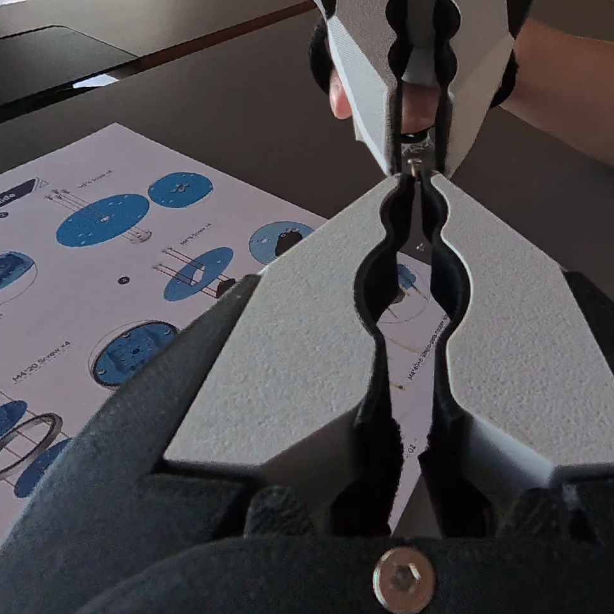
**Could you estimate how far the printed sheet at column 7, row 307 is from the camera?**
27 cm

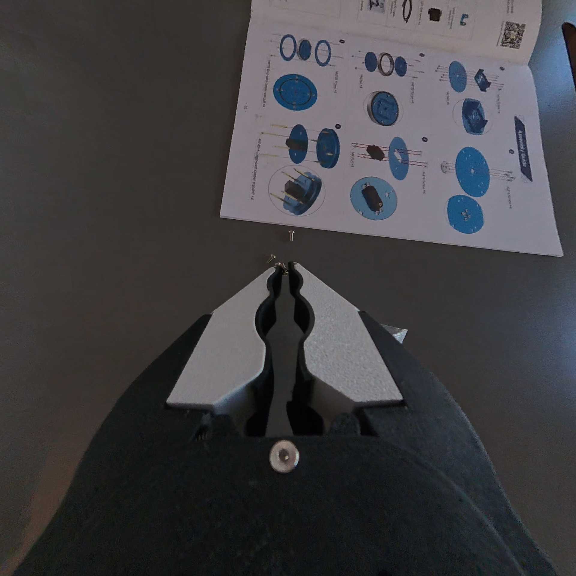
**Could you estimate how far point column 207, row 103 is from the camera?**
21 cm

